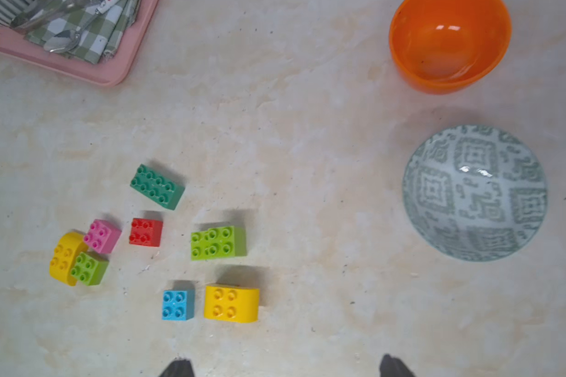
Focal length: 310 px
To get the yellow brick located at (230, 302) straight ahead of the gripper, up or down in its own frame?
down
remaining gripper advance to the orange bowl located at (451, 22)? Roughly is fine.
0.30 m
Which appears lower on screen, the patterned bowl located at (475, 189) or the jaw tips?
the jaw tips
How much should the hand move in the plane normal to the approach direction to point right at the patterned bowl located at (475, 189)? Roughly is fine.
0.18 m right, then 0.05 m down
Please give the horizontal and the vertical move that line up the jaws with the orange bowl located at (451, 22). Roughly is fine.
0.17 m right, then 0.09 m up
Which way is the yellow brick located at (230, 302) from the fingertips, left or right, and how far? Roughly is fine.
0.06 m left
